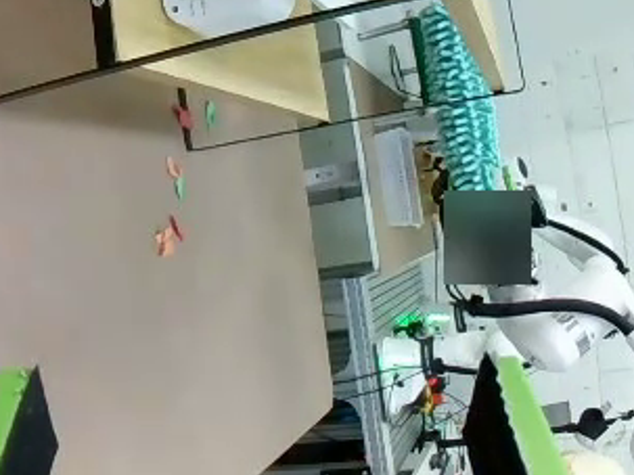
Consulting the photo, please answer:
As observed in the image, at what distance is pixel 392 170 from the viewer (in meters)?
2.585

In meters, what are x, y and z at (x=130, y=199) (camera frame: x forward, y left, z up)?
(0.698, 0.176, 0.035)

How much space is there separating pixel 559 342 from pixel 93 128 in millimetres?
659

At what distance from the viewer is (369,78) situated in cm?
255.8

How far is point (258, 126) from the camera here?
1.077 m

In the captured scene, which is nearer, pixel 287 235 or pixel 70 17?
pixel 70 17

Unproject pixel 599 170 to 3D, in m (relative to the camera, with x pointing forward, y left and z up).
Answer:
(3.517, -1.387, 0.311)

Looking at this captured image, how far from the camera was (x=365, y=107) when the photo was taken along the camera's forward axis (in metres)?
2.451

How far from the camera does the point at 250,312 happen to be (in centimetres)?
94.0

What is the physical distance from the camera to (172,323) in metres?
0.744

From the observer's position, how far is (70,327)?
577mm

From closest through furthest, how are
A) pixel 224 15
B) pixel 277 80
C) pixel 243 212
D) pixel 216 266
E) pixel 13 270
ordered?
pixel 224 15, pixel 13 270, pixel 277 80, pixel 216 266, pixel 243 212

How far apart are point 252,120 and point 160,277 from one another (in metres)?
0.389

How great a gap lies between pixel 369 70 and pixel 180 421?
2033mm

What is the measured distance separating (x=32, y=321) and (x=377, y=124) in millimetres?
2098

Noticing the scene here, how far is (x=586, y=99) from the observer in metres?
3.535

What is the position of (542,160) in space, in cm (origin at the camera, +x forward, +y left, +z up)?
(359.8, -111.8, 36.9)

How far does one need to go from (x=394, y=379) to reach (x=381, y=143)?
81.8 cm

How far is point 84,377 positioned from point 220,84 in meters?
0.264

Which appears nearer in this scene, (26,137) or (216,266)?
(26,137)

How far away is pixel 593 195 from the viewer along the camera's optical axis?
11.589 ft

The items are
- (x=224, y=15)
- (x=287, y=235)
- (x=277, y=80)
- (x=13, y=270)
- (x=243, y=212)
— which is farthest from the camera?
(x=287, y=235)
